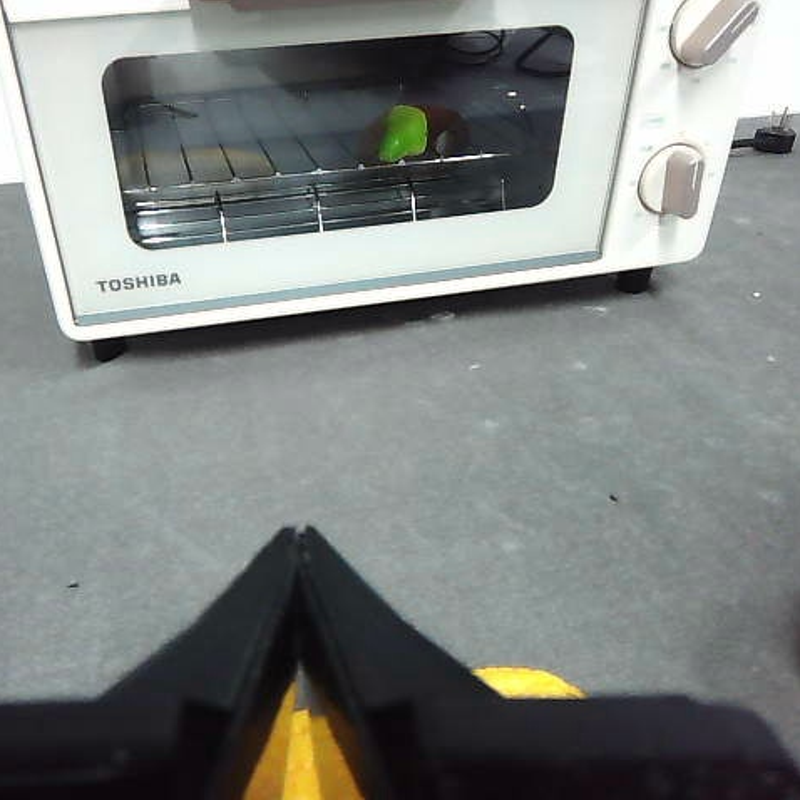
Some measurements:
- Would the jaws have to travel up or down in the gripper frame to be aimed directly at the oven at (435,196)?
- Up.
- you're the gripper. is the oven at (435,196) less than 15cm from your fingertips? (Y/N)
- N.
